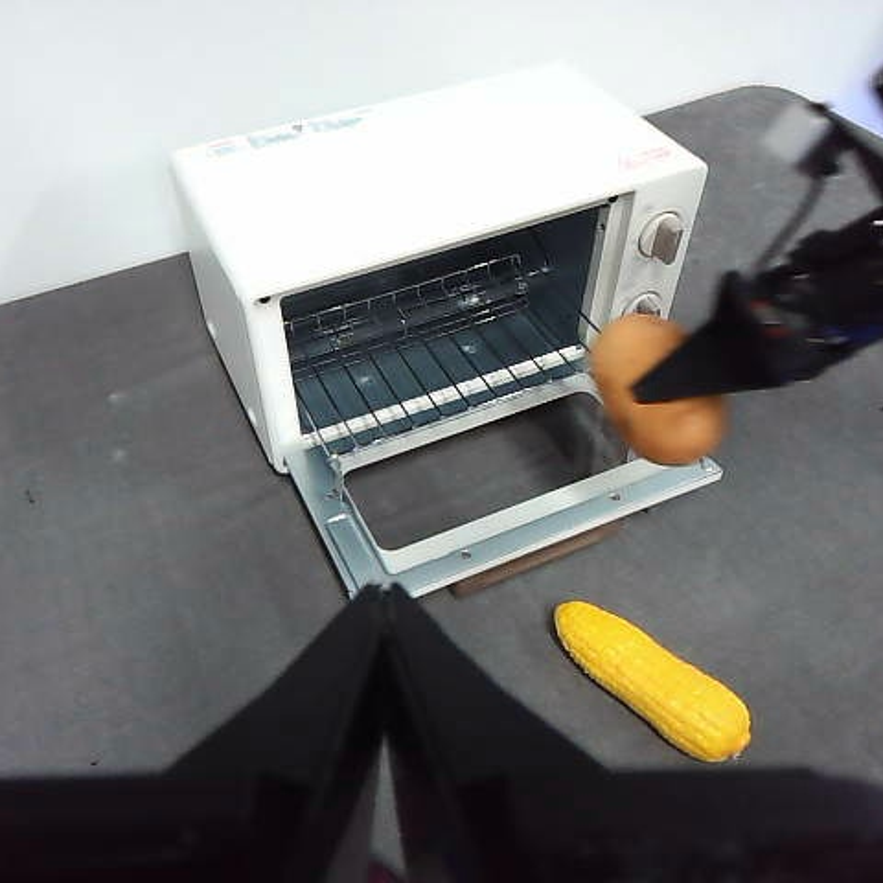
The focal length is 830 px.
> Rejecting the object shown lower in the frame, which of the potato or the corn would be chosen?
the potato
> Which half, bottom or top, does the corn occupy after the frame is given a three-quarter turn clockwise?
top
